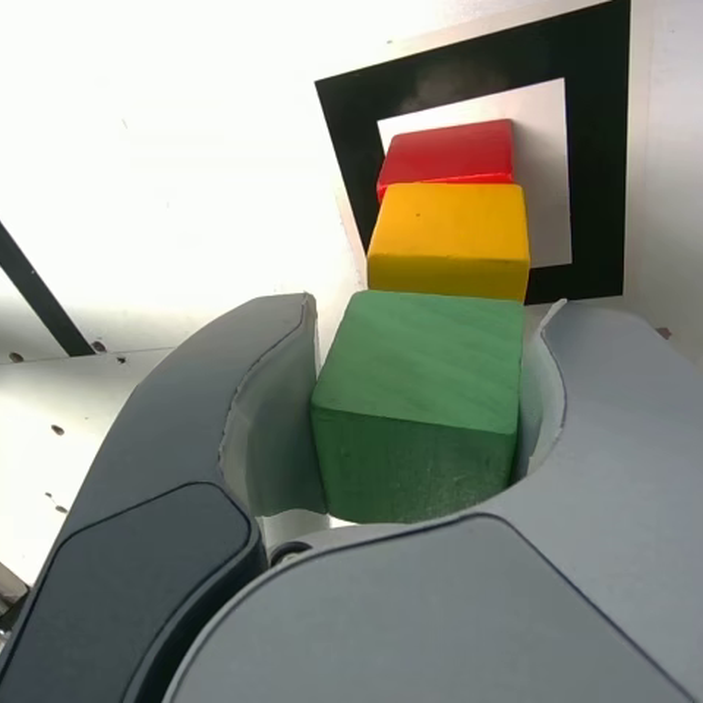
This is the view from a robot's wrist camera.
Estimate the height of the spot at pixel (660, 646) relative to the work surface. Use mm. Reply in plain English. Its height is 177 millimeters.
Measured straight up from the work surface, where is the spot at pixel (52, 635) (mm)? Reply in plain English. It's 185 millimeters up.
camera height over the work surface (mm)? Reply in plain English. It's 202 millimeters up.
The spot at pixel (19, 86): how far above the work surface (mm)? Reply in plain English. It's 0 millimeters up.
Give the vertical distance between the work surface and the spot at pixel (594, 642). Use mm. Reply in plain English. Its height is 178 millimeters.
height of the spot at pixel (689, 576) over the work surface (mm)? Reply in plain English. It's 170 millimeters up.
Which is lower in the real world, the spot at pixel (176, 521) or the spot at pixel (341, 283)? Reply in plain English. It's the spot at pixel (341, 283).
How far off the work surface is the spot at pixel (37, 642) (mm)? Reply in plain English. It's 186 millimeters up.
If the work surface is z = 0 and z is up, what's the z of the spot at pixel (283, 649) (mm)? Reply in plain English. It's 184 millimeters up.
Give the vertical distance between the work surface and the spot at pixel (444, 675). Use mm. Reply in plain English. It's 183 millimeters up.
